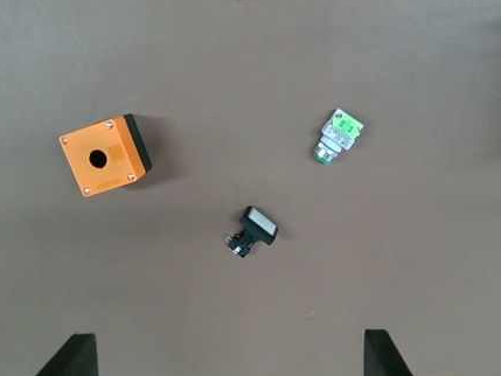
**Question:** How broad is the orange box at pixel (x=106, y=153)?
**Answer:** roughly 0.089 meters

